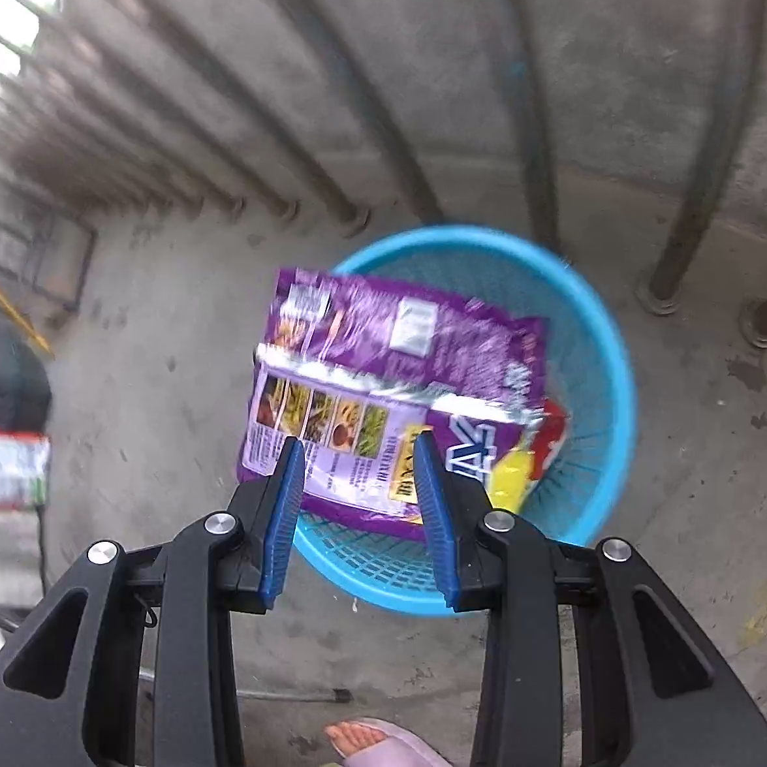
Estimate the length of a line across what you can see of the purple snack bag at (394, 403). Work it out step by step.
True span: about 16.2 cm
Endpoints: (367, 530), (420, 285)
Span in pixels = sqrt((420 - 367)^2 + (530 - 285)^2) = 251 px
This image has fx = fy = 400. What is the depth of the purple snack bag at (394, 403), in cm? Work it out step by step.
Depth = focal length * true span / span in pixels = 400 * 16.2 / 251 = 25.8 cm
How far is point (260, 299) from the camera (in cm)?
62.8
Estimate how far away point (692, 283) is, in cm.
34.2
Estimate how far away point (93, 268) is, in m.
1.031
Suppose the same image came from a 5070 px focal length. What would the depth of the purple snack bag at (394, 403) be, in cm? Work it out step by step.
Depth = focal length * true span / span in pixels = 5070 * 16.2 / 251 = 327.2 cm
